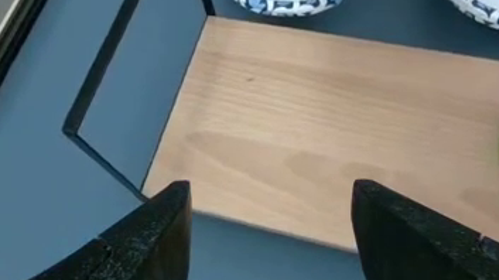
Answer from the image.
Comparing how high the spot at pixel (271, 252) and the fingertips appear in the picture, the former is lower.
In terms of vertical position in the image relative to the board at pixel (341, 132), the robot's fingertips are further down.
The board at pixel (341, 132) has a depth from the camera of 41.0 cm.
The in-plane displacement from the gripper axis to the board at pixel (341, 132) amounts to 8.8 cm right and 9.4 cm down.
